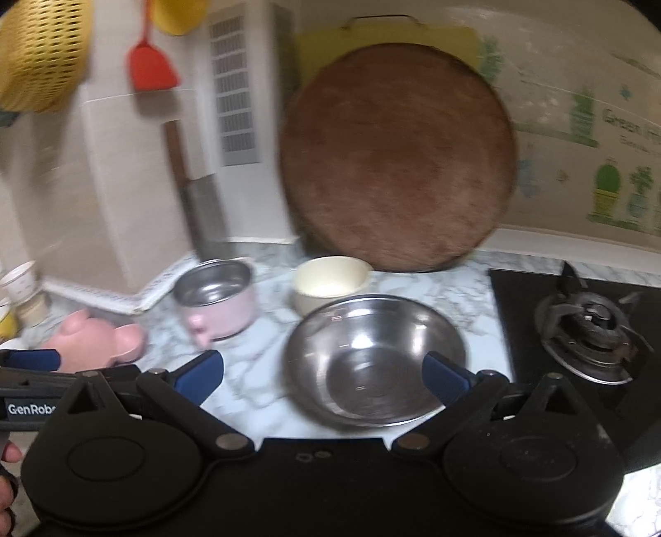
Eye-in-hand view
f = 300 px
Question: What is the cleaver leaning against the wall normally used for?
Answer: It is normally used for chopping food.

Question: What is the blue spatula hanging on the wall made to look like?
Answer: The hanging spatula is red, not blue.

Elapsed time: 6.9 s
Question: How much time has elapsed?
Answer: 6.9 s

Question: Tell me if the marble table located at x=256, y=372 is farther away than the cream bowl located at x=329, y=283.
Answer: no

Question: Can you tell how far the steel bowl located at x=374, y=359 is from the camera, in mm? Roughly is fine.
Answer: 357 mm

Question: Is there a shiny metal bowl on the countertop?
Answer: Yes, there is.

